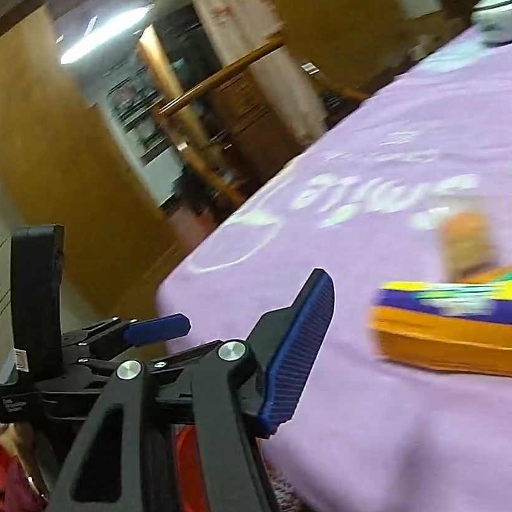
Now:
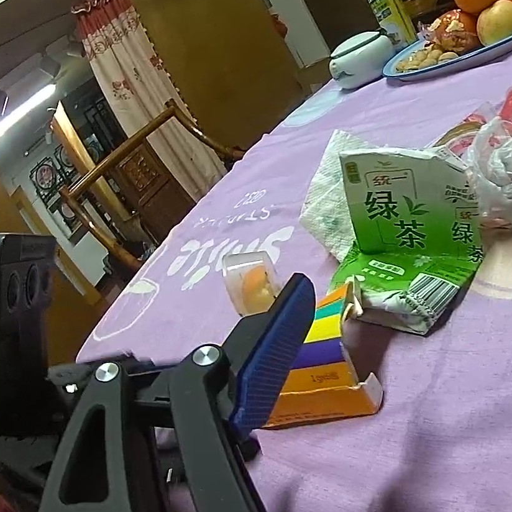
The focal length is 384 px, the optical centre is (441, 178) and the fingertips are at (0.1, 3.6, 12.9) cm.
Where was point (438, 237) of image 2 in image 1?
out of view
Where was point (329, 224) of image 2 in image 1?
out of view
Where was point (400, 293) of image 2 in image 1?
out of view
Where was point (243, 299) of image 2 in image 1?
[449, 247]
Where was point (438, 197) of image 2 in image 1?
out of view
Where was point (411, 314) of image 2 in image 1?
out of view
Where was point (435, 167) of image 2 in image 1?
out of view
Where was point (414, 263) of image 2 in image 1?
out of view
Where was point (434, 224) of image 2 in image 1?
out of view
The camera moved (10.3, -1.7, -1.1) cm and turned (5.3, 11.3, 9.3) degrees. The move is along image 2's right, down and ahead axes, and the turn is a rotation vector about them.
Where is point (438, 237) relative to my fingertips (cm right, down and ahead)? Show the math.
In image 1: out of view, so can't triangulate
Depth ≈ 21.6 cm
Right of the camera = (x - centre x) · depth / focal length = (438 - 441) · 21.6 / 384 = -0.2 cm
Down from the camera = (y - centre y) · depth / focal length = (237 - 178) · 21.6 / 384 = 3.3 cm
Offset = (right, down, depth) - fingertips = (-0.2, 3.3, 21.6) - (0.1, 3.6, 12.9) = (-0.3, -0.3, 8.7) cm
Would the fingertips close on that exact spot? no
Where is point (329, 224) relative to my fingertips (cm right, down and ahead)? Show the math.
In image 1: out of view, so can't triangulate
Depth ≈ 25.2 cm
Right of the camera ≈ -7.6 cm
Down from the camera ≈ 3.1 cm
Offset = (right, down, depth) - fingertips = (-7.6, 3.1, 25.2) - (0.1, 3.6, 12.9) = (-7.7, -0.5, 12.3) cm
Would the fingertips close on that exact spot? no
